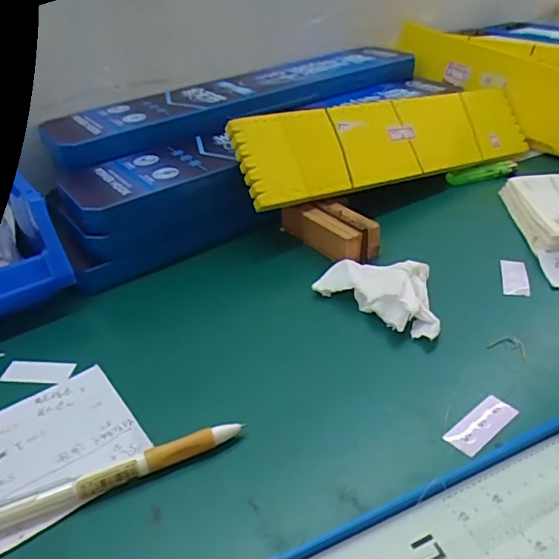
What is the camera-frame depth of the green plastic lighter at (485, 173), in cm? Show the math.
Edges: (445, 180), (517, 165)
Actual span across the line of sight ≈ 7.8 cm
Span in pixels = √((517 - 445)² + (180 - 165)²) = 74 px
Focal length ≈ 510 px
Distance from the camera = focal length · actual span / span in pixels = 510 · 7.8 / 74 = 53.8 cm
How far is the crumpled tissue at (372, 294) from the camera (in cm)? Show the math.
Edges: (322, 275), (440, 332)
Actual span across the line of sight ≈ 9.7 cm
Span in pixels = √((440 - 322)² + (332 - 275)²) = 131 px
Distance from the camera = focal length · actual span / span in pixels = 510 · 9.7 / 131 = 37.8 cm
